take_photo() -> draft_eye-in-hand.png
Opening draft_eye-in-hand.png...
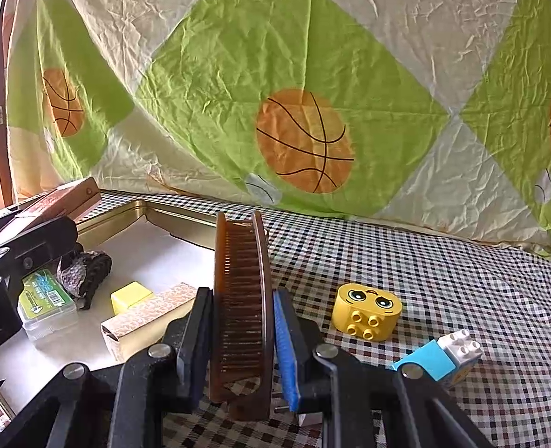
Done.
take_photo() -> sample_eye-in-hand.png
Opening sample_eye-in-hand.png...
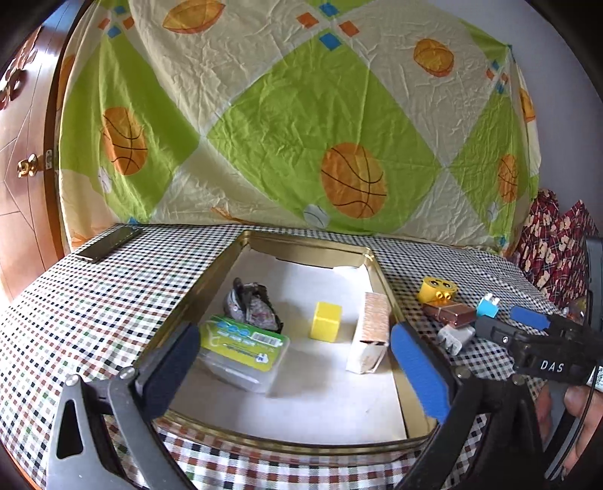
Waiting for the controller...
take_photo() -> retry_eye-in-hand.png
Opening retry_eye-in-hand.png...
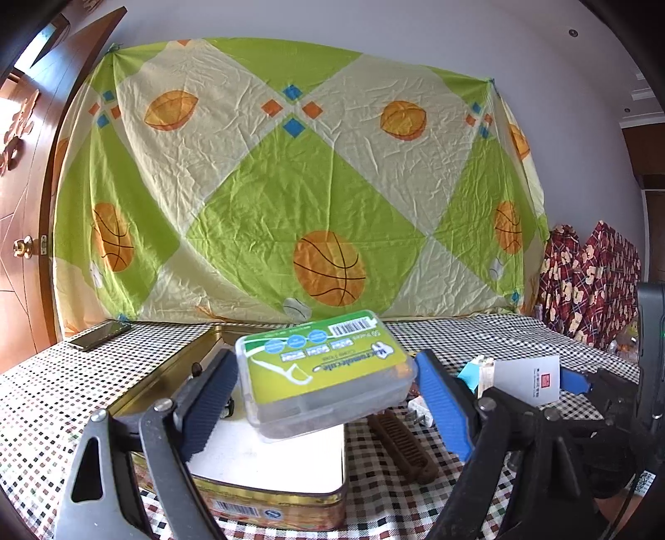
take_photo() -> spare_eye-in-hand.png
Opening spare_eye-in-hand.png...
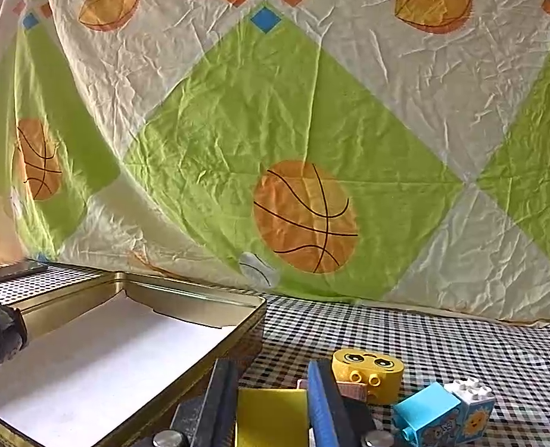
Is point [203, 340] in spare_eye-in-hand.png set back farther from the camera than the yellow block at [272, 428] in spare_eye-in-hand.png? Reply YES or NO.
YES

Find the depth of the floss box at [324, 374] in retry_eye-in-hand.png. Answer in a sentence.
The camera is separated from the floss box at [324, 374] in retry_eye-in-hand.png by 10.2 cm.

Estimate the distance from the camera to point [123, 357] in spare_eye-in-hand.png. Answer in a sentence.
The distance between the camera and point [123, 357] in spare_eye-in-hand.png comes out to 29.4 cm.

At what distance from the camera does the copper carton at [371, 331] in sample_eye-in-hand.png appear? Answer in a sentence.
From the lens, the copper carton at [371, 331] in sample_eye-in-hand.png is about 17.7 cm away.

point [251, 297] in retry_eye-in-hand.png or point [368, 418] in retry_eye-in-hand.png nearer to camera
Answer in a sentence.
When point [251, 297] in retry_eye-in-hand.png and point [368, 418] in retry_eye-in-hand.png are compared by distance to the camera, the closer is point [368, 418] in retry_eye-in-hand.png.

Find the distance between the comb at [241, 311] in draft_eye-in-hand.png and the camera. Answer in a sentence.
The comb at [241, 311] in draft_eye-in-hand.png appears at a camera distance of 11.0 cm.

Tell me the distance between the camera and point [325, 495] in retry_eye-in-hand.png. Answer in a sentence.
The distance between the lens and point [325, 495] in retry_eye-in-hand.png is 10.2 cm.

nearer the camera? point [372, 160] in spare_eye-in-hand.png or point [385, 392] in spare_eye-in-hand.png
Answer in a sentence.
Of point [372, 160] in spare_eye-in-hand.png and point [385, 392] in spare_eye-in-hand.png, the one in front from the camera's view is point [385, 392] in spare_eye-in-hand.png.

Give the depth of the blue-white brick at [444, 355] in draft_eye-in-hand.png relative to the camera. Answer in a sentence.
The distance between the lens and the blue-white brick at [444, 355] in draft_eye-in-hand.png is 16.2 cm.

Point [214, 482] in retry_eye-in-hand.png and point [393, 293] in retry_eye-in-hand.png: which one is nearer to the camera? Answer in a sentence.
Between point [393, 293] in retry_eye-in-hand.png and point [214, 482] in retry_eye-in-hand.png, the nearer to the camera turns out to be point [214, 482] in retry_eye-in-hand.png.

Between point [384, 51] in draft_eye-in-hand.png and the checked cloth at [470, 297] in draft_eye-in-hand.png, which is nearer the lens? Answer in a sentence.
Comparing the checked cloth at [470, 297] in draft_eye-in-hand.png and point [384, 51] in draft_eye-in-hand.png, the smaller distance from the camera belongs to the checked cloth at [470, 297] in draft_eye-in-hand.png.

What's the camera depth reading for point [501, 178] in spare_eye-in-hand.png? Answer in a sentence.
The estimated depth of point [501, 178] in spare_eye-in-hand.png from the camera is 47.7 cm.

